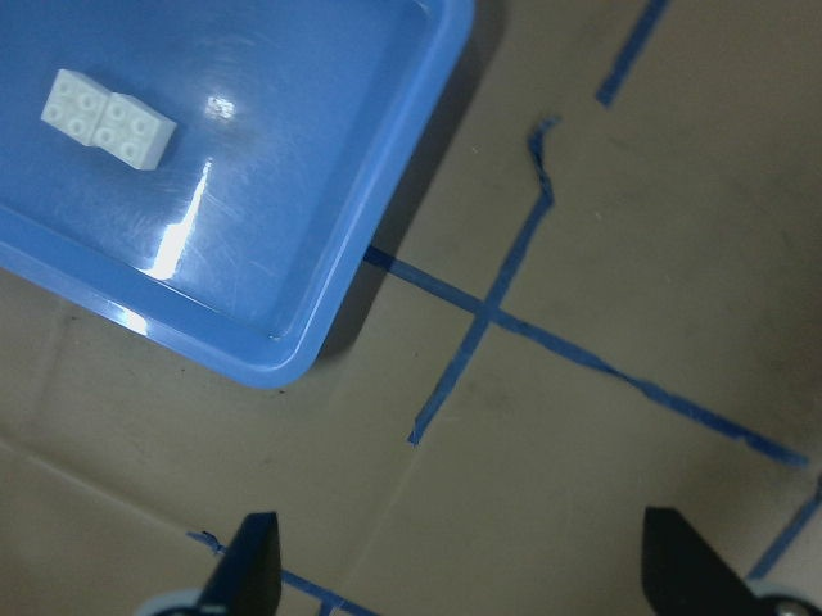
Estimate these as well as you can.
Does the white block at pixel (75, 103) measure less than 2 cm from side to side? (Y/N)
N
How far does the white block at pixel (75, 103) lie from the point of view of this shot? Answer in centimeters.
34.1 cm
